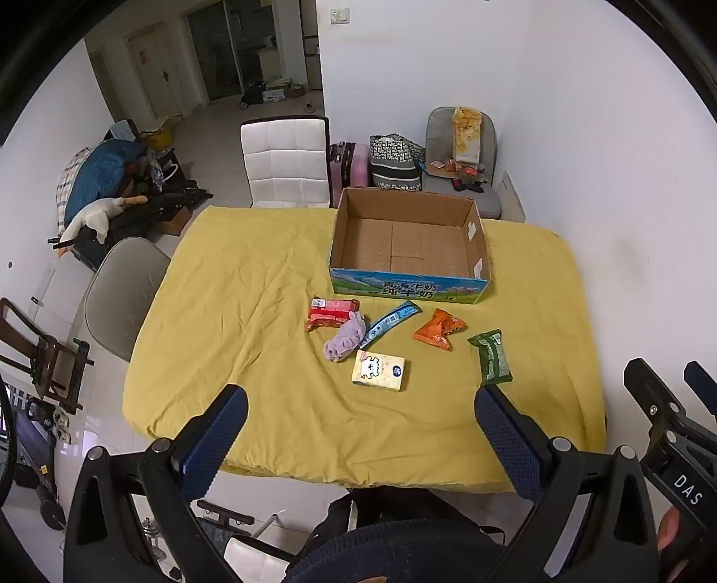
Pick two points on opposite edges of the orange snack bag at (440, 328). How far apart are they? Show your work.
Real span ≈ 7.5 cm
Endpoints: (429, 344), (450, 315)
Apparent span = √((450 - 429)² + (344 - 315)²) = 36 px
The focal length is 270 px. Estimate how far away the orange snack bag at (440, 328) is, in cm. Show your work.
Depth = focal length × real span / apparent span = 270 × 7.5 / 36 = 56.2 cm
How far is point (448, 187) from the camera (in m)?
1.22
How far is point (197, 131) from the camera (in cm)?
256.1
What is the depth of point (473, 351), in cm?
54.2
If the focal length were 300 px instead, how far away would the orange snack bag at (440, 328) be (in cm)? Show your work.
Depth = focal length × real span / apparent span = 300 × 7.5 / 36 = 62.5 cm
